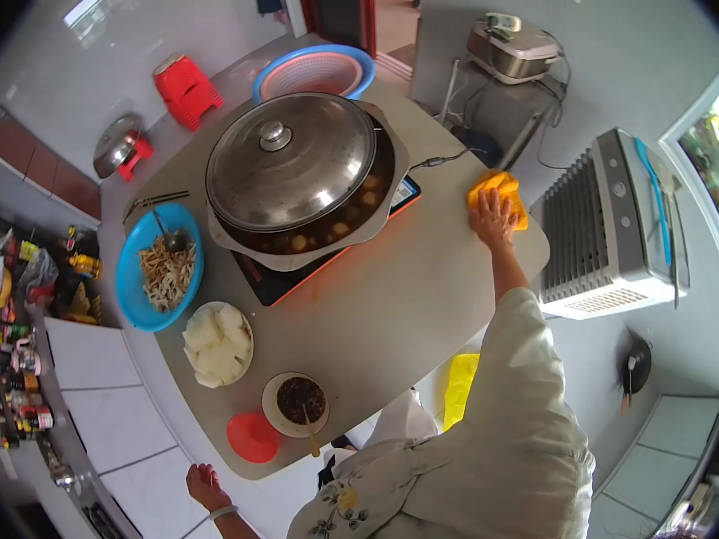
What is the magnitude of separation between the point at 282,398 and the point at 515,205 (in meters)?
0.675

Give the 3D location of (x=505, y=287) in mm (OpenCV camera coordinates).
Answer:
(252, 30, 436)

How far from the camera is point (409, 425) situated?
590 millimetres

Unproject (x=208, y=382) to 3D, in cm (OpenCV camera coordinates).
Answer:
(-31.5, 23.1, 47.9)

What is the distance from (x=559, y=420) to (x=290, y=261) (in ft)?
1.283

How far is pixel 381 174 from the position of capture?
495 mm

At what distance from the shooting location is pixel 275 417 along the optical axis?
1.539ft

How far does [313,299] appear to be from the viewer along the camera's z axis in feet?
1.908

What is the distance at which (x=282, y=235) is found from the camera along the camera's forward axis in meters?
0.476

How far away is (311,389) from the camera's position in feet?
1.641

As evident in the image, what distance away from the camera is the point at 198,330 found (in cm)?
49.9

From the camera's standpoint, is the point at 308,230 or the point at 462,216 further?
the point at 462,216

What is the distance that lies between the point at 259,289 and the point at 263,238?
0.327ft

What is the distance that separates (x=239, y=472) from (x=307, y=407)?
246mm

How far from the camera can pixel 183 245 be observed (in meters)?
0.597

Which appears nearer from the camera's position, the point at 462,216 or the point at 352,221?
the point at 352,221

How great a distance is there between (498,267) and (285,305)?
0.435 m

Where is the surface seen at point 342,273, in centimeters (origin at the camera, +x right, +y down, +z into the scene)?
(-3.6, 0.9, 58.8)

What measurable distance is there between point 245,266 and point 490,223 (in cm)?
50.3

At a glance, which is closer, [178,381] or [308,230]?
[308,230]

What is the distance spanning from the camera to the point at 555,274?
0.762m
